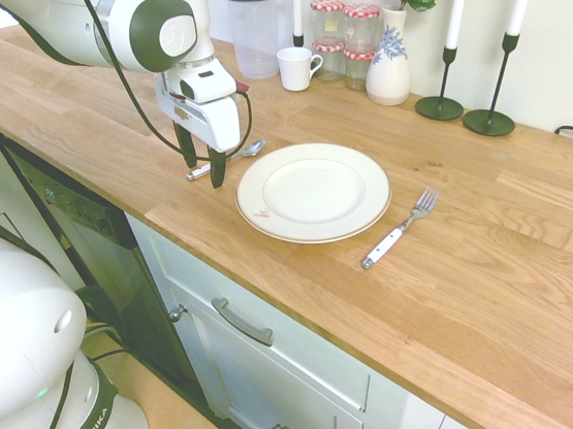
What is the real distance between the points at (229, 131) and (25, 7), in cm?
26.4
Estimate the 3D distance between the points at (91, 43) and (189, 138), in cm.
26.0
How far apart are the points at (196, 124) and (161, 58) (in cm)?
15.4
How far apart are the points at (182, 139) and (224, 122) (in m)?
0.164
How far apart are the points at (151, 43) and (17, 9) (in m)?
0.136
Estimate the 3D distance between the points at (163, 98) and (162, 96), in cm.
0.4
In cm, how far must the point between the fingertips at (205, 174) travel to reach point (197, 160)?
4.2
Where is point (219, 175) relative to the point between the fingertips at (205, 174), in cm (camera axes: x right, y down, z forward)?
3.6, 0.2, -4.4
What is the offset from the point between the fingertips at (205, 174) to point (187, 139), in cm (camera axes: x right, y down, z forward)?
-2.9, -6.1, -1.1
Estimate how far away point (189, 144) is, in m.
0.715
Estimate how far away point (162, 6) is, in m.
0.461
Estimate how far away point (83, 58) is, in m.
0.487
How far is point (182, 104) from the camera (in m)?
0.635
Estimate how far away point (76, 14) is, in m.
0.457
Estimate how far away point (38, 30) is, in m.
0.464
